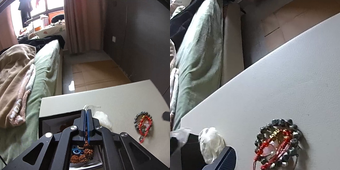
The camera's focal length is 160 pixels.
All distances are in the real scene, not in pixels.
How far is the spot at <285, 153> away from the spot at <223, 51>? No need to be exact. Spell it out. seventy-one centimetres
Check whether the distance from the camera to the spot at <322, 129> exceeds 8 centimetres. yes
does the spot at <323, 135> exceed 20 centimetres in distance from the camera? no
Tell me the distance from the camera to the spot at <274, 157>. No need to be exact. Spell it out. fifteen centimetres
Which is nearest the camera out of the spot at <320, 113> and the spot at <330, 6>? the spot at <320, 113>
